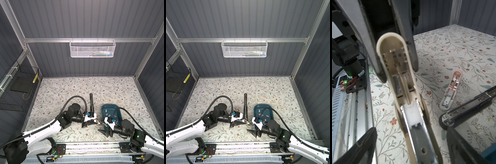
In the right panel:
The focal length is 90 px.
How far the fingers are from the small pink stapler located at [451, 91]? (in centimetres) No need to be exact. Leave out the unit.
=> 21
Figure out the three-component gripper-frame offset to the cream stapler located at [397, 79]. (in centimetres) No need to be exact.
=> left 1, then up 5, then forward 1
How far apart are the jaw tips and the long black stapler located at [484, 99]? (in centimetres) No need to be exact. Leave out the unit.
=> 23
